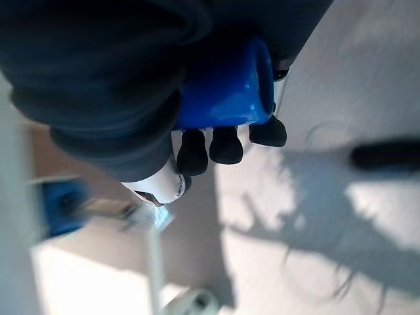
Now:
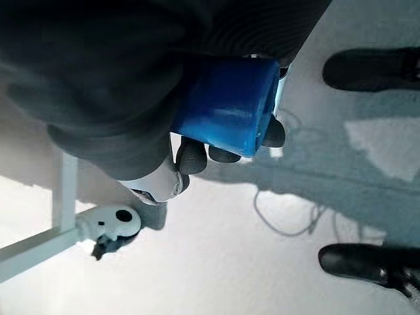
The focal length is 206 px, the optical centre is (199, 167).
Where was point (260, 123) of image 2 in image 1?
on the gripper
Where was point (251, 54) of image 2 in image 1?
moved
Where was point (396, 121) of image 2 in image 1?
out of view
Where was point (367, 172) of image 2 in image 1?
out of view
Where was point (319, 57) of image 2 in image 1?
[339, 153]
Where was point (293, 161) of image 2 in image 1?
[345, 244]
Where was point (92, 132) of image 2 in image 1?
on the gripper
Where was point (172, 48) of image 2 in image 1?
on the gripper
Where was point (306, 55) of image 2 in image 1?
[327, 154]
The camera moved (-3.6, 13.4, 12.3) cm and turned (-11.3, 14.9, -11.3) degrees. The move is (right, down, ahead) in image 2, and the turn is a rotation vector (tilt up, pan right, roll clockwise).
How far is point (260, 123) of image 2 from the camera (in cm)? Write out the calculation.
Same point in image 1: it moves with the camera, so can't triangulate
Depth ≈ 8.6 cm
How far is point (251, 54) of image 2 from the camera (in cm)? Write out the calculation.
Same point in image 1: it moved, so can't triangulate
Depth ≈ 8.7 cm
